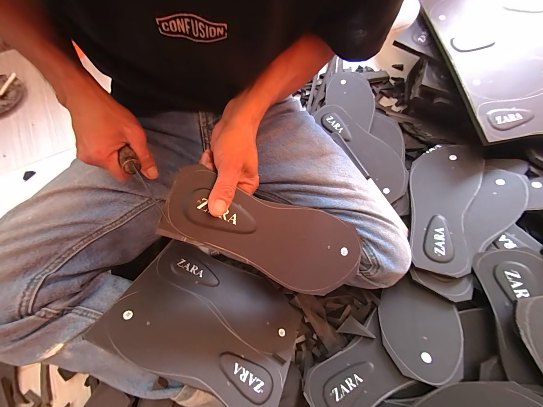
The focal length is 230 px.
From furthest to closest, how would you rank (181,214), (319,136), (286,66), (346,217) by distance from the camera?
(319,136) → (346,217) → (286,66) → (181,214)

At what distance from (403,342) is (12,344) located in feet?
1.58

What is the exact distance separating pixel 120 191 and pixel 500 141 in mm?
573

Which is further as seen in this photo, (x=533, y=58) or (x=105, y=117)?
(x=533, y=58)

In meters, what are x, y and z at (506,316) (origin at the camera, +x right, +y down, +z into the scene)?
(0.293, 0.141, 0.289)

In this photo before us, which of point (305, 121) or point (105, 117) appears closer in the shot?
point (105, 117)

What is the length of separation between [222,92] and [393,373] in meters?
0.45

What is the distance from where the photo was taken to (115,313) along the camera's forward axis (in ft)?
0.98

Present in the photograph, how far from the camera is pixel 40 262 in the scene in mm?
278

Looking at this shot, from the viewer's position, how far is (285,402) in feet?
1.09

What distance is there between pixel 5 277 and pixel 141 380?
0.674ft

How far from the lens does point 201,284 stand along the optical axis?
0.36 meters

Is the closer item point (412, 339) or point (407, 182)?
point (412, 339)

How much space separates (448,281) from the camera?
1.110 ft

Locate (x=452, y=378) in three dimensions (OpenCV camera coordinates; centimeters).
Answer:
(22.3, 21.5, 28.5)

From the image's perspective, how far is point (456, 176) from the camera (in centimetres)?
41.4

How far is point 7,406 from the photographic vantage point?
1.163 feet

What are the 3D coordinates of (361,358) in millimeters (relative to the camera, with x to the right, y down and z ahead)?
(131, 225, 338)

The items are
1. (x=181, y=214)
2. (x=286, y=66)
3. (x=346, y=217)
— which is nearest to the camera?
(x=181, y=214)

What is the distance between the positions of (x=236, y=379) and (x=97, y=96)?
0.39m

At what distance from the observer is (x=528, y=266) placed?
0.30 metres

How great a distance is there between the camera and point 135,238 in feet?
1.16

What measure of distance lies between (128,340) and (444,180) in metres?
0.55
